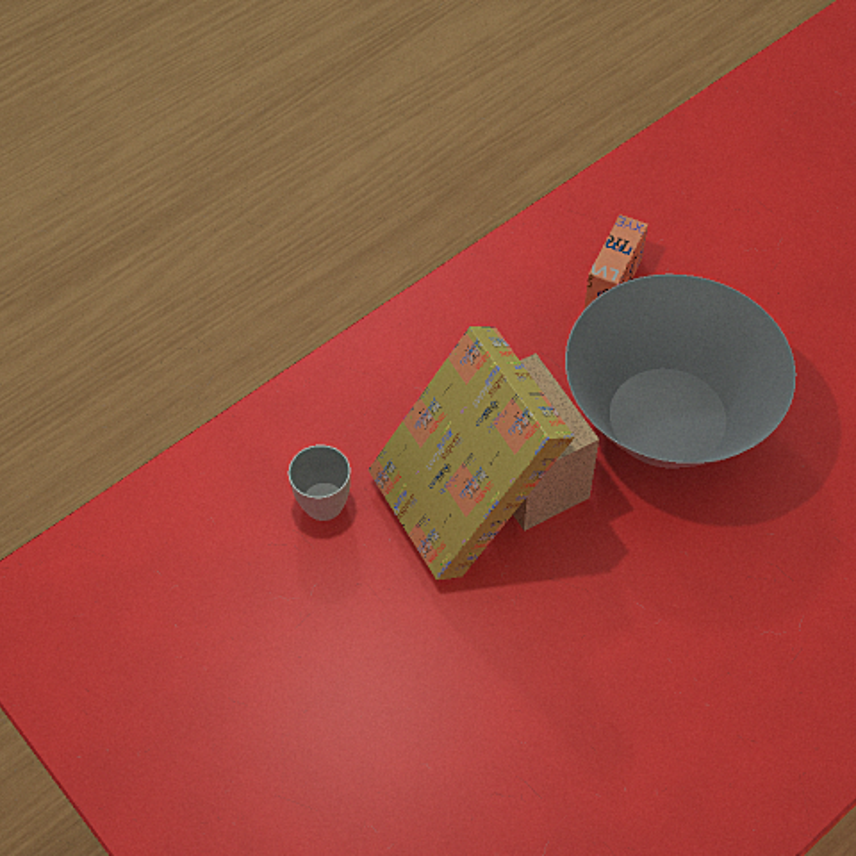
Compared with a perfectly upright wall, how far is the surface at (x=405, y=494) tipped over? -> Approximately 35°
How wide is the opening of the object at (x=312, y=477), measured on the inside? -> Approximately 0.04 meters
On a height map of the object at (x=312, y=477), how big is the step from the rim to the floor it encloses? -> Approximately 0.04 meters
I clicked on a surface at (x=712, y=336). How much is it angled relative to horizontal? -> Approximately 61°
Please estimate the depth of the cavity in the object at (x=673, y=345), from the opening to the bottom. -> Approximately 0.07 meters
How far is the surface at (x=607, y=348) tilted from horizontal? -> Approximately 61°
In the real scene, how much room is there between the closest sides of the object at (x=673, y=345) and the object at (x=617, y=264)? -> Approximately 0.03 meters
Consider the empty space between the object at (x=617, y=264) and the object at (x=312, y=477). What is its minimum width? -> Approximately 0.26 meters
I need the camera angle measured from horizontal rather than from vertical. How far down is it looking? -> Approximately 58°
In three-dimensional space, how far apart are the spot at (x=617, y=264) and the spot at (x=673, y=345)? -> Approximately 0.08 meters
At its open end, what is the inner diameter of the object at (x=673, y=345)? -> Approximately 0.17 meters
